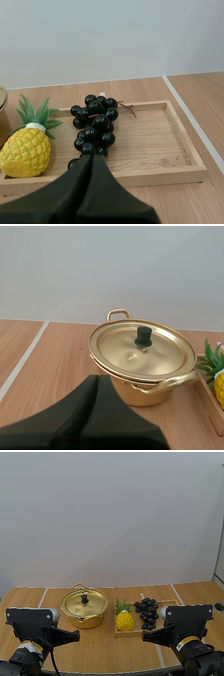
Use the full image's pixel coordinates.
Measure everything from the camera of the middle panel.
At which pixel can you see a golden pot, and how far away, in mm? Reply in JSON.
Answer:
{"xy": [144, 366], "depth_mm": 246}

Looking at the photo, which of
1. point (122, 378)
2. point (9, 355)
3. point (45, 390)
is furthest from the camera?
point (9, 355)

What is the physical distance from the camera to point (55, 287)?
0.44m

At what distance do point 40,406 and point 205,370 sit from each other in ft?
0.90

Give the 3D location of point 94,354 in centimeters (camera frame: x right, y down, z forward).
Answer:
(-2.5, 2.3, 25.9)

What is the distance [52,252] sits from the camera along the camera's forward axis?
40.1cm

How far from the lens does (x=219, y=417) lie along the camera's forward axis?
24.2 centimetres

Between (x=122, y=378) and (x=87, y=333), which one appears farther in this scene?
(x=87, y=333)

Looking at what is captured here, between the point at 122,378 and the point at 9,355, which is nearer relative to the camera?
the point at 122,378

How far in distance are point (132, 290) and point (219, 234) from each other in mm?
223

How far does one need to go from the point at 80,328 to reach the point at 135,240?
24.5 cm

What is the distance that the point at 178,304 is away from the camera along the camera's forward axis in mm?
468

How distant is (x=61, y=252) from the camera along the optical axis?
0.40 m

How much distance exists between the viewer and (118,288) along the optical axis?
445mm

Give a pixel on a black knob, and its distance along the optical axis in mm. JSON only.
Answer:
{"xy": [143, 336], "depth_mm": 274}

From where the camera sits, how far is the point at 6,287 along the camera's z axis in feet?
1.46

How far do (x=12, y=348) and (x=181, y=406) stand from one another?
0.34 meters

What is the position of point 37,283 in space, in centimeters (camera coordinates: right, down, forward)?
(-17.9, -13.2, 43.9)

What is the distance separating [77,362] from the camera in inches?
14.01
